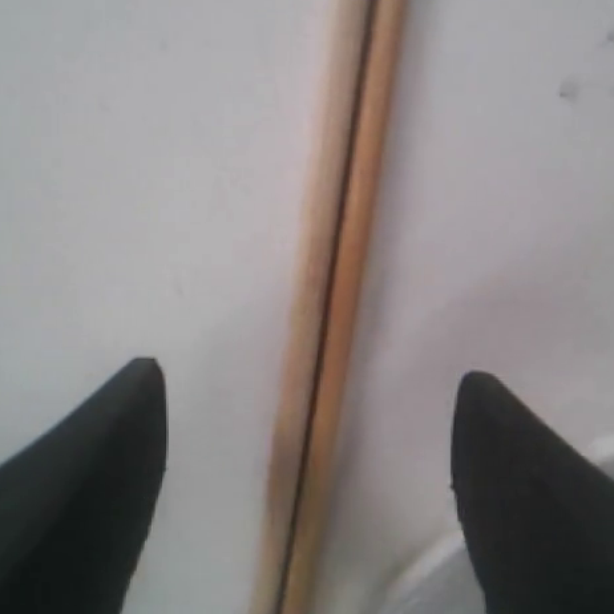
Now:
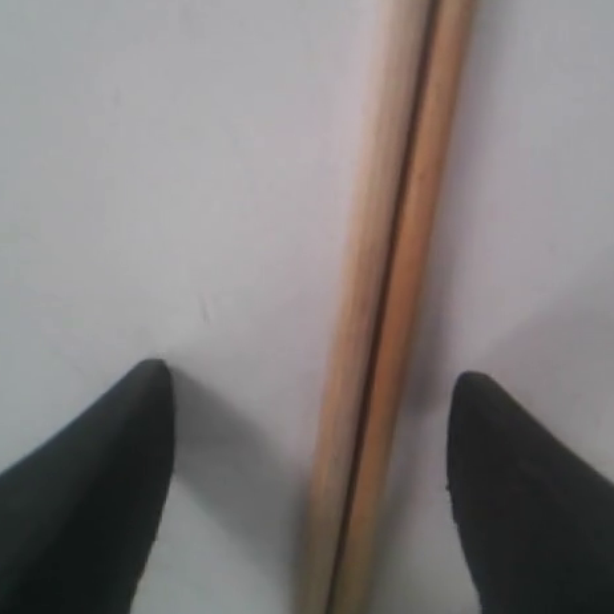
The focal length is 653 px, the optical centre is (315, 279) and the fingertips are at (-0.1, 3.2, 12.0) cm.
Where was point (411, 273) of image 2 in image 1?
[356, 255]
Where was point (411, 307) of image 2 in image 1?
[356, 284]
